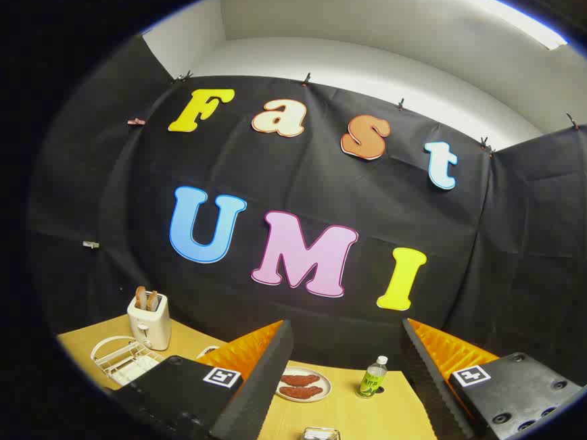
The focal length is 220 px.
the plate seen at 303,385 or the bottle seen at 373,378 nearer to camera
Of the plate seen at 303,385 and the bottle seen at 373,378, the one in front from the camera's view is the bottle.
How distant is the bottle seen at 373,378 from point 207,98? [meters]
Between point 207,98 and the bottle seen at 373,378, the distance is 1.502 m.
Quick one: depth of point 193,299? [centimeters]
From the viewpoint of this photo, point 193,299 is 80.2 cm away.
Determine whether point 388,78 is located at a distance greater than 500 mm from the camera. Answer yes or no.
yes
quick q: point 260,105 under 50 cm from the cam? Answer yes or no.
no
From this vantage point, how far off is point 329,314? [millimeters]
Point 329,314 lies at roughly 765 mm from the camera.
